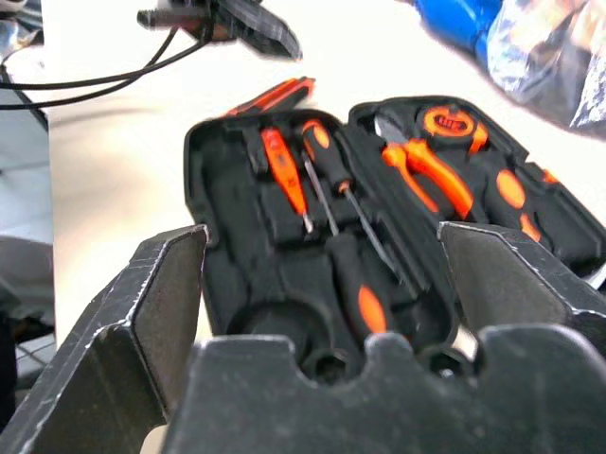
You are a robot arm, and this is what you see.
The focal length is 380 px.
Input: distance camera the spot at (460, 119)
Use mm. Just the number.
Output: 355
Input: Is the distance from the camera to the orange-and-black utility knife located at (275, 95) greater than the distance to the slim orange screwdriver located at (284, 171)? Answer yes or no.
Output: yes
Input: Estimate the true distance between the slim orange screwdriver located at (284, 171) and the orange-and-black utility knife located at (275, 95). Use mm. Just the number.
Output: 136
